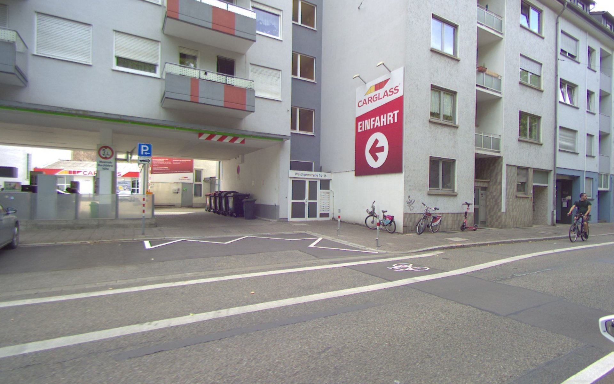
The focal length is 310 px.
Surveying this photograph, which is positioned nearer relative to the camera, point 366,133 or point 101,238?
point 101,238

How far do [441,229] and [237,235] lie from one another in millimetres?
8069

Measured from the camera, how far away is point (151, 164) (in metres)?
26.3

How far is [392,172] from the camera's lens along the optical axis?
12700 millimetres

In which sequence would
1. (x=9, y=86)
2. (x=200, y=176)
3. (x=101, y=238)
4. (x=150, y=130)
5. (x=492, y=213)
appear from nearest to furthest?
(x=101, y=238)
(x=9, y=86)
(x=150, y=130)
(x=492, y=213)
(x=200, y=176)

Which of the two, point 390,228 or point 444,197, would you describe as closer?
point 390,228

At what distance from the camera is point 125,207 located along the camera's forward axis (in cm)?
1206

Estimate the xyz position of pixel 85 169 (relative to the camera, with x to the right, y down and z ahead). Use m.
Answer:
(-31.64, -3.36, 44.54)

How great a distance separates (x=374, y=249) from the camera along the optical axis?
29.7 feet

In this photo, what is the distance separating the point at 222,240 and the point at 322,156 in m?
9.15

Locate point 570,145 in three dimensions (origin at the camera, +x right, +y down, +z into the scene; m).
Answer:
(16.55, -2.96, 20.00)

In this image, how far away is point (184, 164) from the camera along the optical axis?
2770cm

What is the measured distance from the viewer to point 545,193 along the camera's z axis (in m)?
18.5

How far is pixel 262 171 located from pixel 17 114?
32.1 ft

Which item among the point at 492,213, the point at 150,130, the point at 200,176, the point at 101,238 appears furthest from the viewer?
the point at 200,176

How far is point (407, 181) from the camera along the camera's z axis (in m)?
12.4

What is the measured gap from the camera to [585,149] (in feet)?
69.4

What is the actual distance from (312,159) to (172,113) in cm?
756

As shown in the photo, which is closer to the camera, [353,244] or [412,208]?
[353,244]

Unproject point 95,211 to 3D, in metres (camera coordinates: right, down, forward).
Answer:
(-7.96, 0.61, 11.68)

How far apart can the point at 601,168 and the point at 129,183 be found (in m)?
53.7

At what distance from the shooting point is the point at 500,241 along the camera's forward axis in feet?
36.6

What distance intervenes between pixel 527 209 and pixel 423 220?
9248mm
